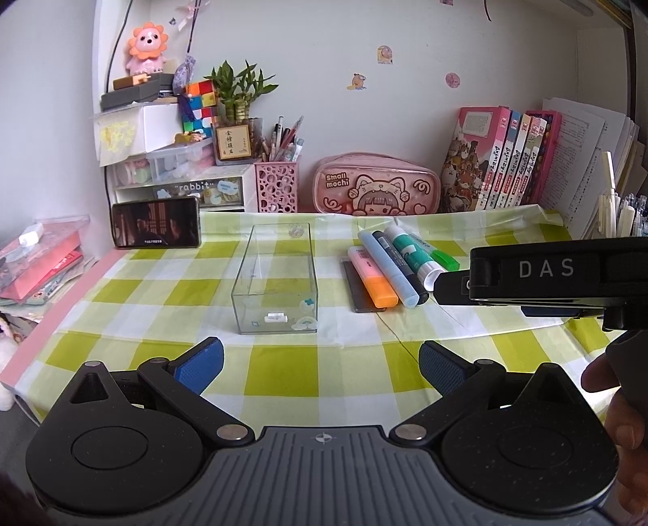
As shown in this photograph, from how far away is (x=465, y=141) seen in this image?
1.519 ft

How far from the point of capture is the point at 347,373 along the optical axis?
228mm

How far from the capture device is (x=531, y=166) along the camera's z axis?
386 millimetres

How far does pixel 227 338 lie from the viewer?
0.260 m

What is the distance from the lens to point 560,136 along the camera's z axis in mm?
392

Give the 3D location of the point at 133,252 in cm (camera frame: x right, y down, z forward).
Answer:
(-30.0, -3.3, 41.2)

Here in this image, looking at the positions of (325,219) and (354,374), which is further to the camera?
(325,219)

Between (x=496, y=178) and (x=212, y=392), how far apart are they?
18.38 inches

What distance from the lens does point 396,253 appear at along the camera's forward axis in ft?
1.131

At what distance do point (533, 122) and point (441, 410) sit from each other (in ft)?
1.600

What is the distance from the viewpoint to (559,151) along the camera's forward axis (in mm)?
400

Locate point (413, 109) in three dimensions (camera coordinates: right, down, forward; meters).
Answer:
(0.171, -0.311, 0.498)

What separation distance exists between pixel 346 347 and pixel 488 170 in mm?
350

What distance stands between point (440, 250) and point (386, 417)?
29.8 centimetres

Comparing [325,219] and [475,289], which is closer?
[475,289]

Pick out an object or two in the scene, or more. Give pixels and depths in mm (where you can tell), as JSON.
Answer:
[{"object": "light blue marker", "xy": [389, 269], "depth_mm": 317}, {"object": "green-and-white checked tablecloth", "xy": [324, 376], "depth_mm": 226}, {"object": "clear rectangular plastic box", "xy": [276, 283]}, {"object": "green-and-white glue stick", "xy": [411, 257], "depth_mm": 334}, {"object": "orange-and-pink highlighter", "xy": [371, 279], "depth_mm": 314}, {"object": "green highlighter", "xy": [440, 255]}]

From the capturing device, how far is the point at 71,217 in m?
0.518

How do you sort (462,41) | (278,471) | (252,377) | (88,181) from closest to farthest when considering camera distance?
(278,471), (252,377), (462,41), (88,181)
